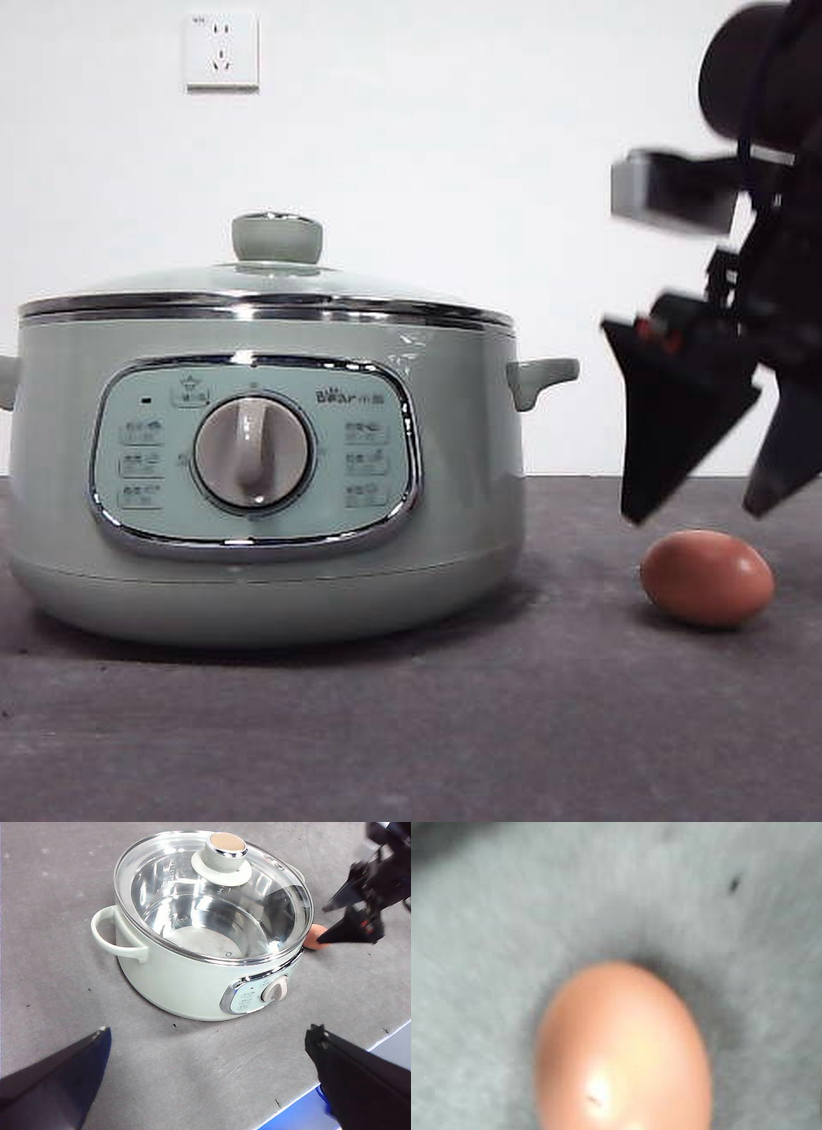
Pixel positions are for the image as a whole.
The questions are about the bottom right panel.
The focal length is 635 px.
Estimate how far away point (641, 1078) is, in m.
0.149
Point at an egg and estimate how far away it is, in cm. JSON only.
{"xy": [623, 1082], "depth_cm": 14.9}
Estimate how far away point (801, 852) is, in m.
0.186
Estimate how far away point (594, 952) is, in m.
0.185
